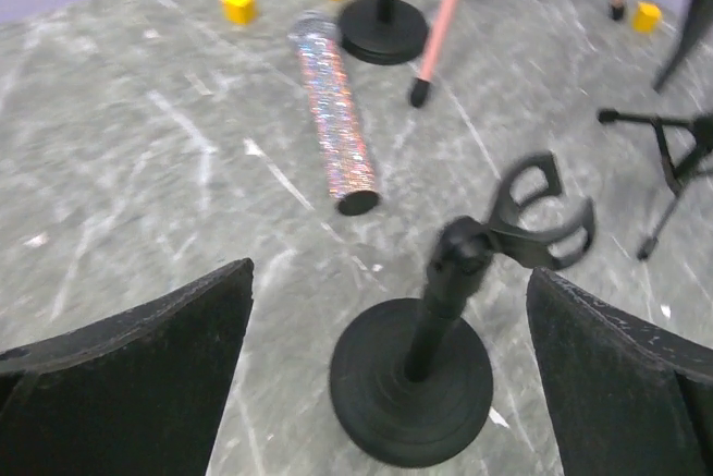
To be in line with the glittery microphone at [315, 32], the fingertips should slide 8.9 cm to the left.
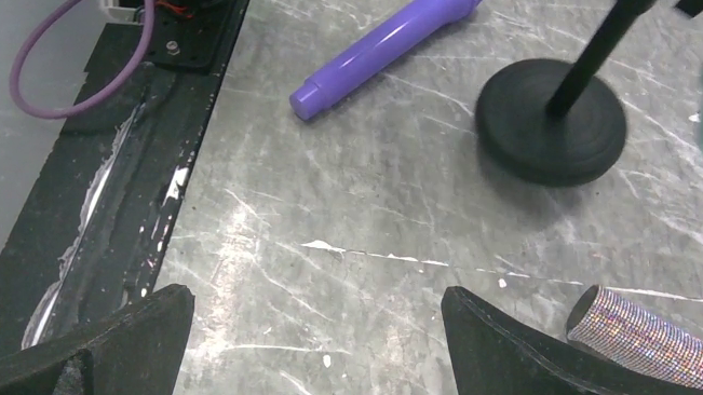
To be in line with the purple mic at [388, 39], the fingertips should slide 5.5 cm to the right.
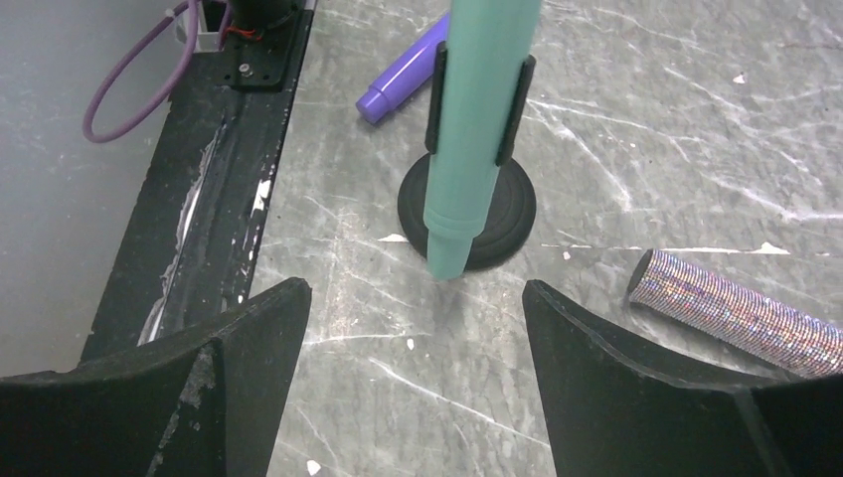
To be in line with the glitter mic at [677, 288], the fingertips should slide 17.8 cm to the right.
